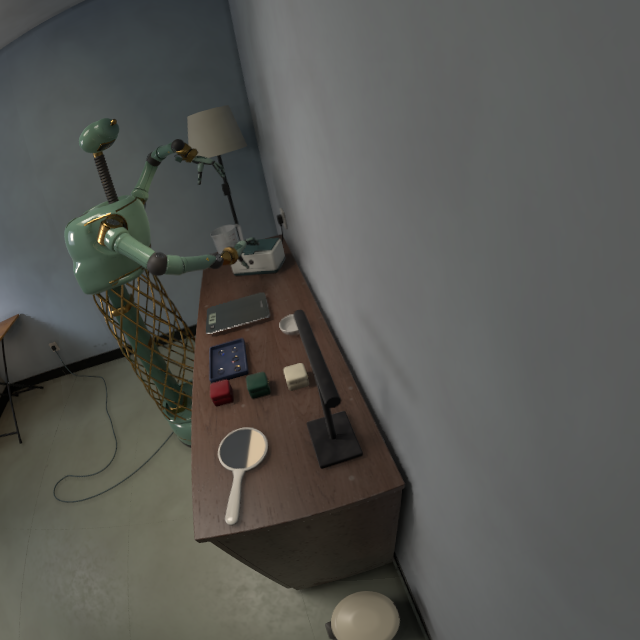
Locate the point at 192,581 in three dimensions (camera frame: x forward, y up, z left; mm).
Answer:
(1027, -1103, 538)

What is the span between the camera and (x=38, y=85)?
116.7 cm

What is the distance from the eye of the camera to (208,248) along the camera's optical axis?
7.039ft

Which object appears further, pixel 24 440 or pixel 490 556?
pixel 24 440

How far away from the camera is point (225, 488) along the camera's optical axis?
1.974 ft

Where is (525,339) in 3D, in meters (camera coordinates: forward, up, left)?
(0.191, -0.013, -0.135)

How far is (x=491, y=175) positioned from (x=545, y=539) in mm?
280

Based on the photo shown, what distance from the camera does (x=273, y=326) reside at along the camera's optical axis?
1030 millimetres

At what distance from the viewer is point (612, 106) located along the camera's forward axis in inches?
3.08

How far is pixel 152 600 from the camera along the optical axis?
938mm

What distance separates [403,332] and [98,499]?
6.226 feet

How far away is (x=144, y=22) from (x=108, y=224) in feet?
5.019

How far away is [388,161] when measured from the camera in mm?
311

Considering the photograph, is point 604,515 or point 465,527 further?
point 465,527

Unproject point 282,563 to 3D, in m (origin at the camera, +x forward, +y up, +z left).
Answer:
(0.717, -0.647, 0.100)

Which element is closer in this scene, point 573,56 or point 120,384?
point 573,56

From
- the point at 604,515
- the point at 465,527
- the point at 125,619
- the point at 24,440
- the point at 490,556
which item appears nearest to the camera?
the point at 604,515

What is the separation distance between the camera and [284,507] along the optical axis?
55.6 centimetres

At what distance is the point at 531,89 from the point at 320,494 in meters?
0.646

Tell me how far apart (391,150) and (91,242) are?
110.8 cm

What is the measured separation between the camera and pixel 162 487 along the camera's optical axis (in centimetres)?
142.9

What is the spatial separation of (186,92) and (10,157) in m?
1.312

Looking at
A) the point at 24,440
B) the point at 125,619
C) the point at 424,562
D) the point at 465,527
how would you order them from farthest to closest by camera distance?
the point at 24,440 → the point at 125,619 → the point at 424,562 → the point at 465,527
